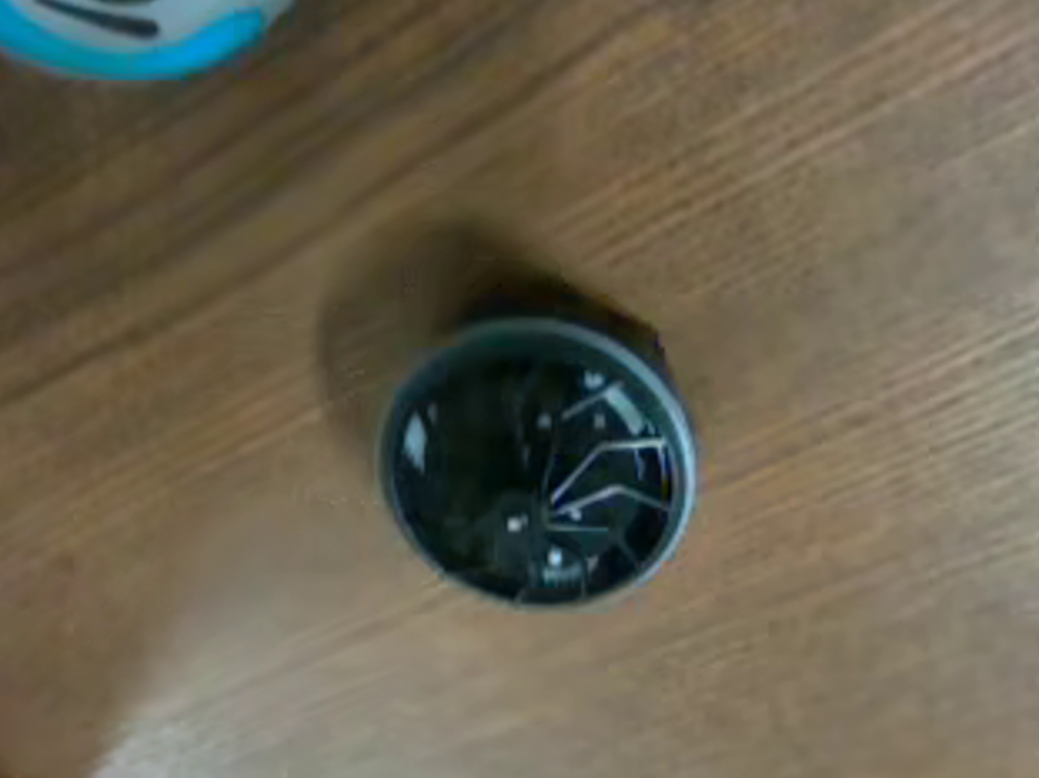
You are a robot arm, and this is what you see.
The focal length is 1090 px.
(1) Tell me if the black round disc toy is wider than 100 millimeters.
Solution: nope
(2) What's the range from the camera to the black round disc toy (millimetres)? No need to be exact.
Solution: The depth is 172 millimeters.
